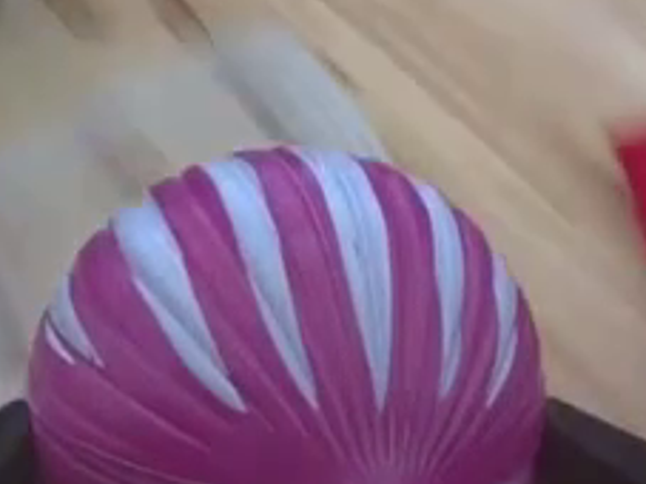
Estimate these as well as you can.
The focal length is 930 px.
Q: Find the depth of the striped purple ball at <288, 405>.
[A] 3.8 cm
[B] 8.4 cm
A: [B]
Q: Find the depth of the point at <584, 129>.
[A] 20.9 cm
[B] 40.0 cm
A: [B]
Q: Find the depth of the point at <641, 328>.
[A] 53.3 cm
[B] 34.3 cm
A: [B]
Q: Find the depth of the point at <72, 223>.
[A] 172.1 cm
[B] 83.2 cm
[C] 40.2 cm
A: [C]
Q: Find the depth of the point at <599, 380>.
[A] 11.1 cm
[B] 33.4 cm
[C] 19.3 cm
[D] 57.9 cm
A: [B]
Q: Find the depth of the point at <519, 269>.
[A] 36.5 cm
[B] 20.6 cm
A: [A]
